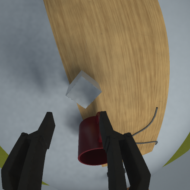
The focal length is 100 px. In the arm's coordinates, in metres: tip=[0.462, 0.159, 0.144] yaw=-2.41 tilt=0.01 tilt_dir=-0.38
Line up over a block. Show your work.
Block: pixel (83, 90)
Going straight down, the gripper lands at: (78, 96)
Error right in the picture ~ 0.010 m
Error up in the picture ~ 0.030 m
Picture right, in the arm's axes = (cos(yaw), sin(yaw)) = (cos(-2.41), sin(-2.41)) = (-0.744, -0.668)
Picture up, in the arm's axes = (-sin(yaw), cos(yaw)) = (0.668, -0.744)
Move = error right * picture right + error up * picture up = 0.010 * (-0.744, -0.668) + 0.030 * (0.668, -0.744) = (0.013, -0.029) m
New position = tip + move = (0.462, 0.159) + (0.013, -0.029) = (0.475, 0.130) m
Length of the move = sqrt(0.013**2 + (-0.029)**2) = 0.032 m
Already lined up (within 0.02 m)? 0.032 >= 0.02, so no
